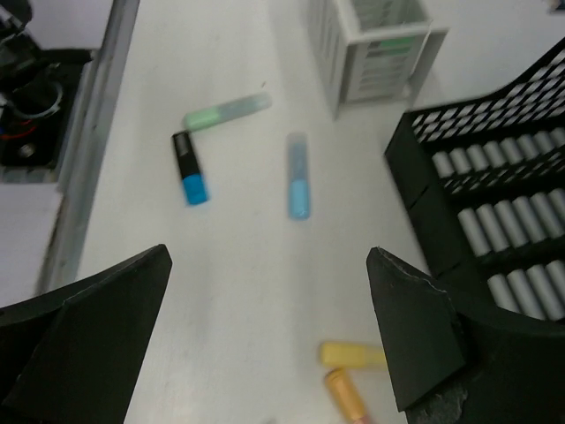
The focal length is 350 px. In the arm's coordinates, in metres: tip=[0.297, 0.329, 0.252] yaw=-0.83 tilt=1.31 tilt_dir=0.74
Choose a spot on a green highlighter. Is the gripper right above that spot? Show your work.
Green highlighter: pixel (225, 113)
Going straight down, the gripper lands at: (278, 323)
Gap right in the image ≈ -0.073 m
Gap up in the image ≈ 0.263 m
Image right, in the arm's axes = (cos(yaw), sin(yaw)) = (cos(-0.83), sin(-0.83)) = (0.675, -0.738)
Image up, in the arm's axes = (-sin(yaw), cos(yaw)) = (0.738, 0.675)
Move = gap right × image right + gap up × image up = -0.073 × (0.675, -0.738) + 0.263 × (0.738, 0.675) = (0.145, 0.231) m
New position = tip + move = (0.297, 0.329) + (0.145, 0.231) = (0.442, 0.560) m
Distance to move = √(0.145² + 0.231²) = 0.273 m
Lined up (within 0.02 m)? 0.273 ≥ 0.02, so no
